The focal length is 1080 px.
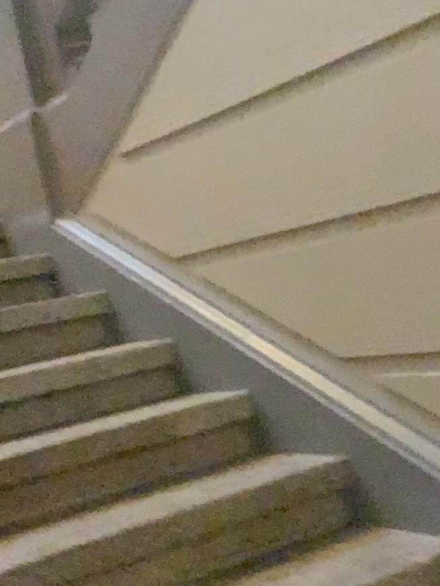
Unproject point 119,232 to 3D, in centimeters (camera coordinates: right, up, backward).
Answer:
(-29, 17, -314)

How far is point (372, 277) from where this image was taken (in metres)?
2.22

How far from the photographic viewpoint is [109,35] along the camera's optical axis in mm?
3038

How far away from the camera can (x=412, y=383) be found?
2155 mm

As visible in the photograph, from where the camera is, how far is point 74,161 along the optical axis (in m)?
3.29

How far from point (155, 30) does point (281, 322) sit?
86 centimetres

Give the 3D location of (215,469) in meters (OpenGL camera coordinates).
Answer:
(-0.01, -0.40, -2.41)

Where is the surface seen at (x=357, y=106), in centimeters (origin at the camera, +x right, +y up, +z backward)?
(28, 37, -218)

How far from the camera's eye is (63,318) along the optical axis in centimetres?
304

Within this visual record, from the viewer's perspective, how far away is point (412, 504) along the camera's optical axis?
214 cm

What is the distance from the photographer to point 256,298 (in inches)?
102

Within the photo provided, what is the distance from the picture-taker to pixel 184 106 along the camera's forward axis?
275 centimetres

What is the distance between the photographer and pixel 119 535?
1977 mm
